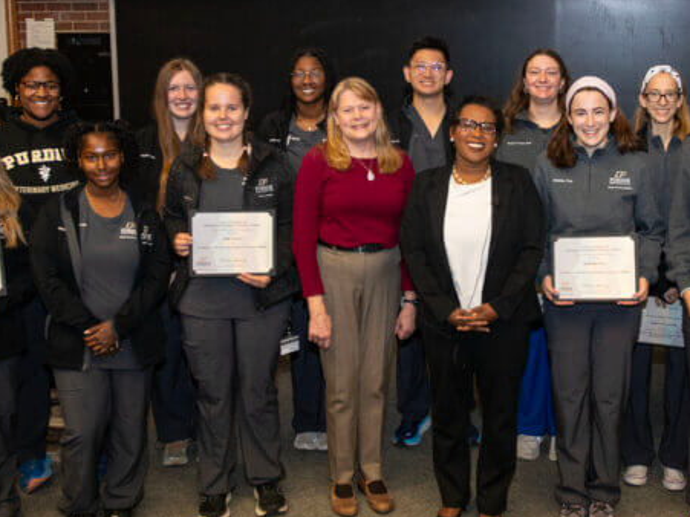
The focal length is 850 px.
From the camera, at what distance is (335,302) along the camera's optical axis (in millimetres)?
3293

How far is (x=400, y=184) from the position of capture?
321 centimetres

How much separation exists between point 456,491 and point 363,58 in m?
3.01

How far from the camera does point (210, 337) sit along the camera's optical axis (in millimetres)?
3346

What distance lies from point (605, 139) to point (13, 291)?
2.23 meters

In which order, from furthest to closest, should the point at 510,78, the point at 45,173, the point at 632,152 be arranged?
1. the point at 510,78
2. the point at 45,173
3. the point at 632,152

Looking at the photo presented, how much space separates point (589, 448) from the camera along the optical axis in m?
3.28

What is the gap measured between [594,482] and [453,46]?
2.91 meters

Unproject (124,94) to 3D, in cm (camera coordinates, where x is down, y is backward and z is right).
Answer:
(-114, -597, -149)

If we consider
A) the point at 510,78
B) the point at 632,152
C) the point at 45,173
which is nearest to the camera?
the point at 632,152

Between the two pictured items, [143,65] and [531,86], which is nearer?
[531,86]

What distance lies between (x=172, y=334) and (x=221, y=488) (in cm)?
80

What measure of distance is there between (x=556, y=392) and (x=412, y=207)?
34.9 inches

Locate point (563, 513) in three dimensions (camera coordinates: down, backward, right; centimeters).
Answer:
(96, -329, 84)

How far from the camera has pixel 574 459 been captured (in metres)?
3.24

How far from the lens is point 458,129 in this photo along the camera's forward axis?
2.98m

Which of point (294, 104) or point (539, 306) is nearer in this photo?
point (539, 306)

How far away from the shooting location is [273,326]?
11.0 ft

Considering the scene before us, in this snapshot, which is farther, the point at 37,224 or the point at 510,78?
the point at 510,78

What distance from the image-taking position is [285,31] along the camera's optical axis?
18.0ft

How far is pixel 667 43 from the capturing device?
4858 millimetres

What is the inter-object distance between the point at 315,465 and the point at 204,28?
10.1 feet

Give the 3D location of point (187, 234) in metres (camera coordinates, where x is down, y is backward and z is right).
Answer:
(-0.10, -3.31, -0.58)
